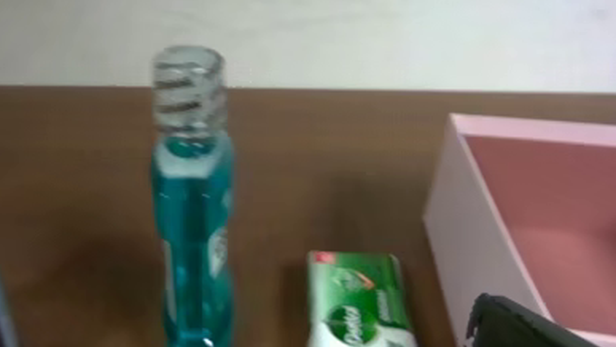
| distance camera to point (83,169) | 445 mm. |
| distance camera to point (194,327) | 264 mm. |
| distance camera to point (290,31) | 592 mm. |
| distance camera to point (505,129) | 383 mm. |
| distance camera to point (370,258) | 344 mm. |
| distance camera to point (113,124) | 518 mm. |
